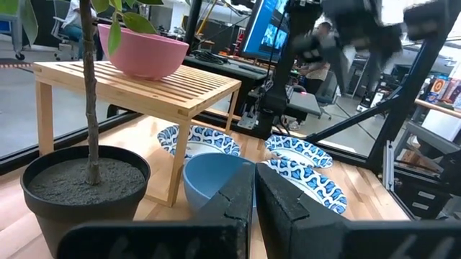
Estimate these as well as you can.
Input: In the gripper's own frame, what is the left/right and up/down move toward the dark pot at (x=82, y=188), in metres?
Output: Shift 0.170 m to the left and 0.085 m down.
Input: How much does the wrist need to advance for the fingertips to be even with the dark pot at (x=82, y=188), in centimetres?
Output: Approx. 11.4 cm.
